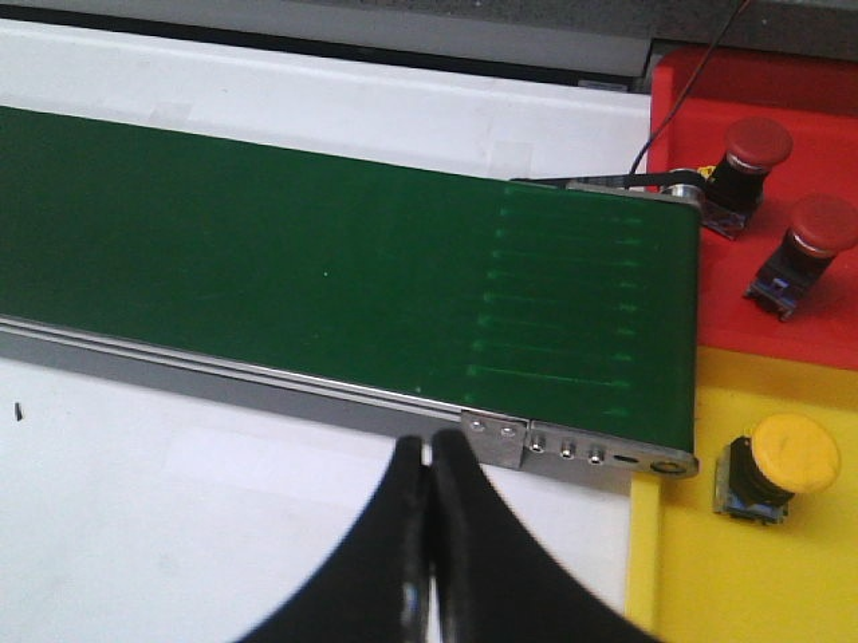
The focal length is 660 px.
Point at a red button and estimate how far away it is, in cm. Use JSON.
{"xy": [758, 141], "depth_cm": 39.6}
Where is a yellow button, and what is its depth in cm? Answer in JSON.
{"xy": [797, 454], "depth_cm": 30.1}
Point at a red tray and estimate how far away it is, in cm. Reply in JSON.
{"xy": [809, 94], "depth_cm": 49.3}
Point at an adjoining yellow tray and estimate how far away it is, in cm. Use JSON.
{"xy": [713, 576], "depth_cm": 34.4}
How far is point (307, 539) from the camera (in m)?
0.365
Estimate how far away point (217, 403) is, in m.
0.408
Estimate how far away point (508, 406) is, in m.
0.326
